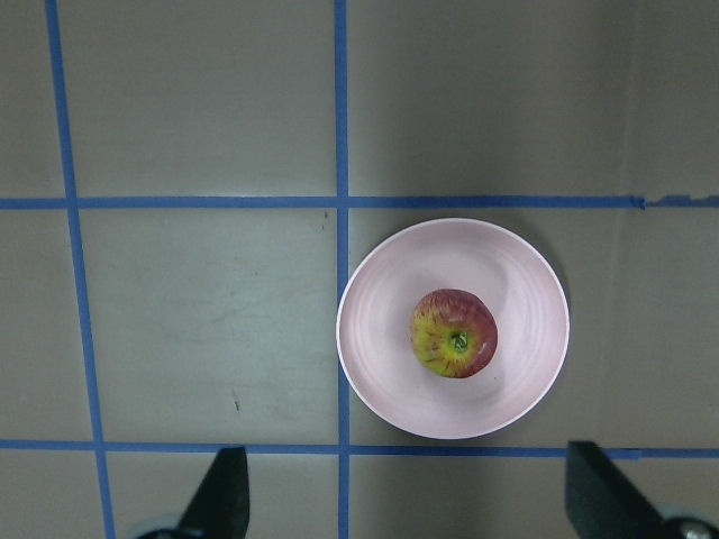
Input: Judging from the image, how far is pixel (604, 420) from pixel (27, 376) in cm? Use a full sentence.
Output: In the real scene, pixel (604, 420) and pixel (27, 376) are separated by 55.3 centimeters, point to point.
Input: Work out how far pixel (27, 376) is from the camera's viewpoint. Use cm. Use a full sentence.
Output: The z-distance from the camera to pixel (27, 376) is 49.9 centimeters.
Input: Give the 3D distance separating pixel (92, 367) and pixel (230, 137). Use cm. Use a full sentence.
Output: A string stretched from pixel (92, 367) to pixel (230, 137) would measure 25.7 centimeters.
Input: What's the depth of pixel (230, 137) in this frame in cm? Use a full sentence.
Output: The image puts pixel (230, 137) at a depth of 44.6 centimeters.
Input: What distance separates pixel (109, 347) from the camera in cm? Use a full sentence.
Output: Pixel (109, 347) appears at a camera distance of 49.0 centimeters.
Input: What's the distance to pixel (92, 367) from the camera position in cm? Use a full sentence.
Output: The distance between the lens and pixel (92, 367) is 49.5 centimeters.
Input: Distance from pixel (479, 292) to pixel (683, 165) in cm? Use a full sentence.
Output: In the real scene, pixel (683, 165) and pixel (479, 292) are separated by 20.2 centimeters, point to point.
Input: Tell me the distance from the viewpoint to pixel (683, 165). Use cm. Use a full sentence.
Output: The z-distance from the camera to pixel (683, 165) is 43.9 centimeters.
